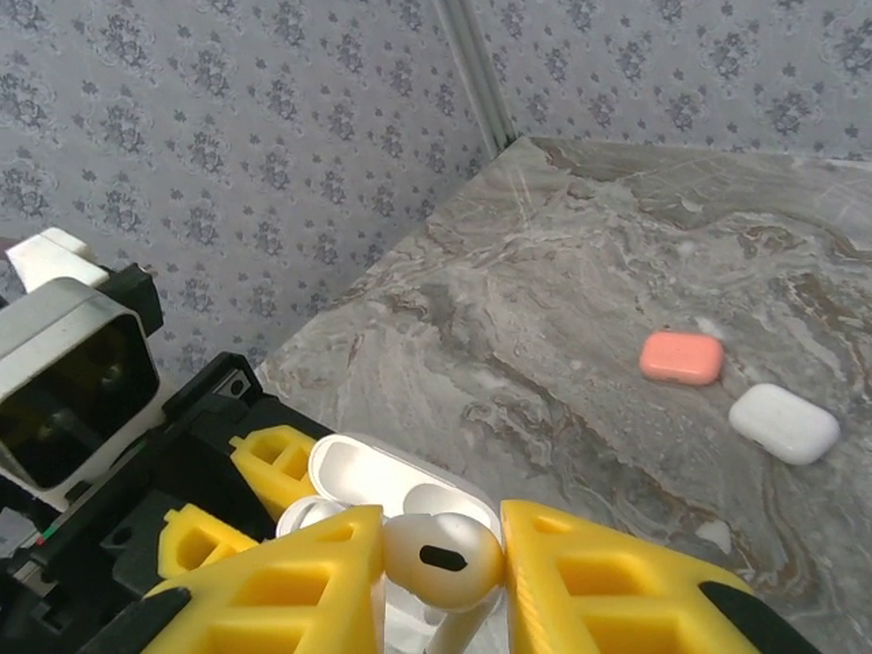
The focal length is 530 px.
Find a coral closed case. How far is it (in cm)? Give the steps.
Location: (680, 356)
Opposite edges: (679, 384), (684, 332)
Size in pixels = sqrt((684 - 679)^2 + (384 - 332)^2) = 52 px
True size ≈ 4.3 cm
Depth = focal length * true size / size in pixels = 530 * 4.3 / 52 = 43.8 cm
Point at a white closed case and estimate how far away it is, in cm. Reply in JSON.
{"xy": [784, 423], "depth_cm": 34.8}
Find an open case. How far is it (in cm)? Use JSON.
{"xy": [375, 487], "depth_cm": 15.2}
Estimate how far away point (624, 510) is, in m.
0.370
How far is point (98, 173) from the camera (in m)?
0.564
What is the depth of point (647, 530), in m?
0.355
